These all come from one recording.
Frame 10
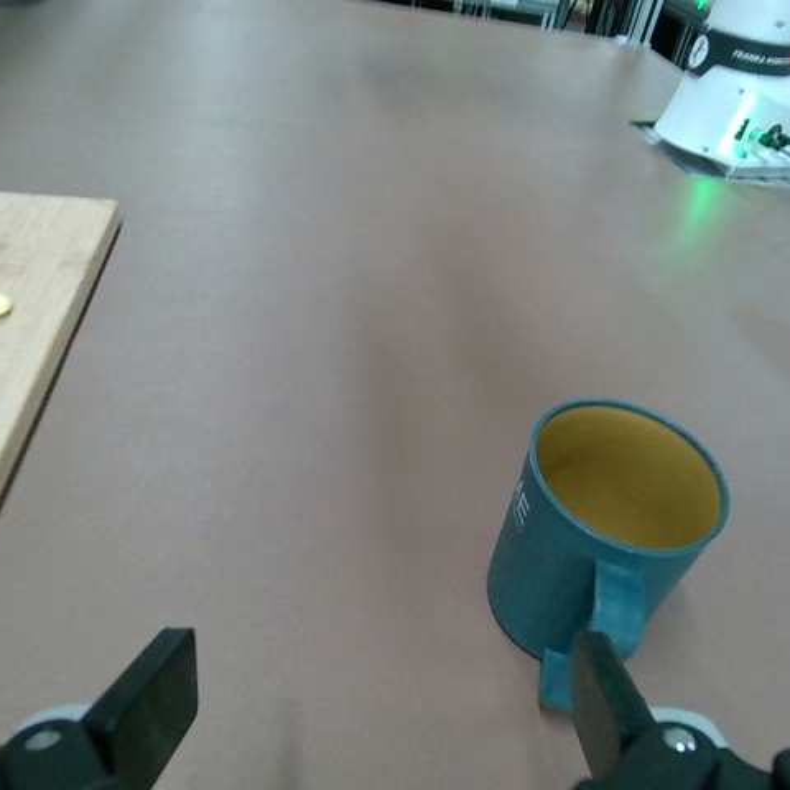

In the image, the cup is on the right.
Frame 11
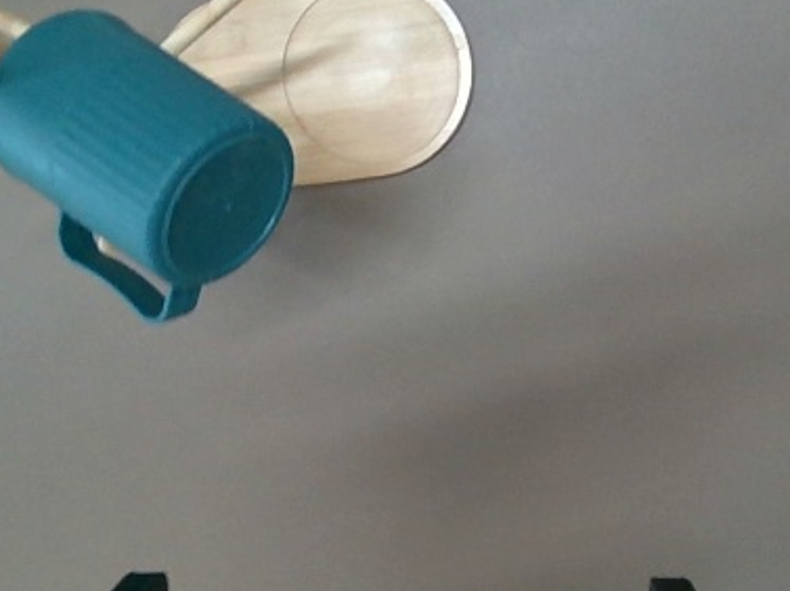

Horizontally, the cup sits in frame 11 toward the left.
